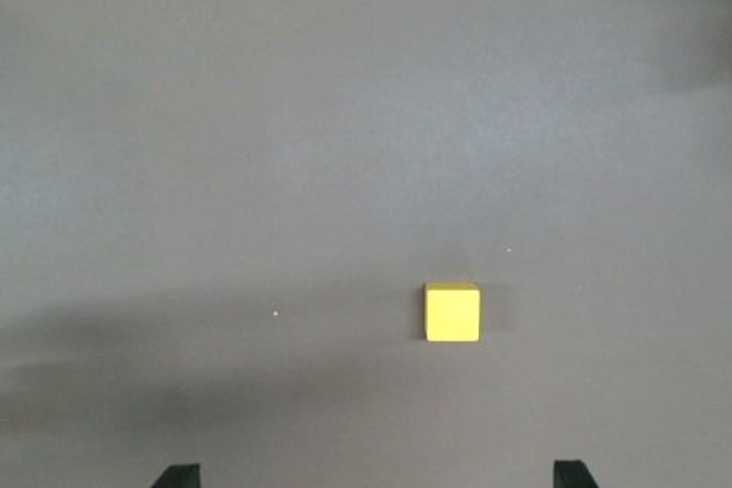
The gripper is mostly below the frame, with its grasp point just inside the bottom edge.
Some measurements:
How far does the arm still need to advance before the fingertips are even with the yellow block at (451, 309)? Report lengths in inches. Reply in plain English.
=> Depth-wise, along the approach, the yellow block at (451, 309) lies in front of the fingers by 16.0 in.
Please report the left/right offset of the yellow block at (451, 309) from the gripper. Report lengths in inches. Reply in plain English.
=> In the left-right direction, the yellow block at (451, 309) is displaced from the claw by 1.8 in to the right.
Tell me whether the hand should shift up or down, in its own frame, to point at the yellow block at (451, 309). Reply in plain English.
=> To aim directly at the yellow block at (451, 309), the end effector must shift, in its own frame, down.
